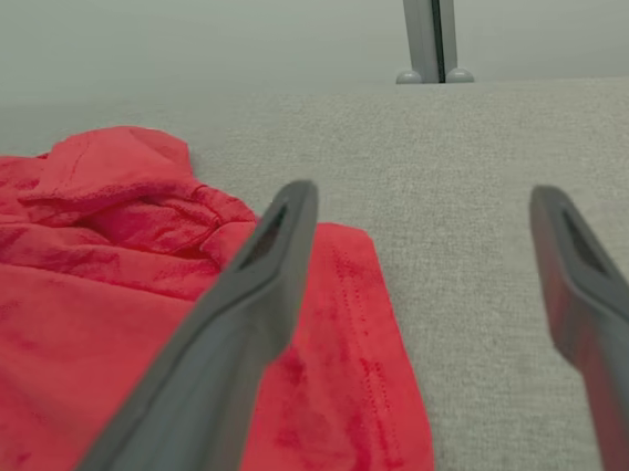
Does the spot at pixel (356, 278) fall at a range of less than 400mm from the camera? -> yes
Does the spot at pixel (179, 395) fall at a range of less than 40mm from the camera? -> no
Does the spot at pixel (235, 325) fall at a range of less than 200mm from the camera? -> yes
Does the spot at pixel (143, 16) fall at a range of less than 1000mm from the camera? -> yes
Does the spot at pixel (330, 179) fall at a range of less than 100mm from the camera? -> no
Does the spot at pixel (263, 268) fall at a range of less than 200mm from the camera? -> yes
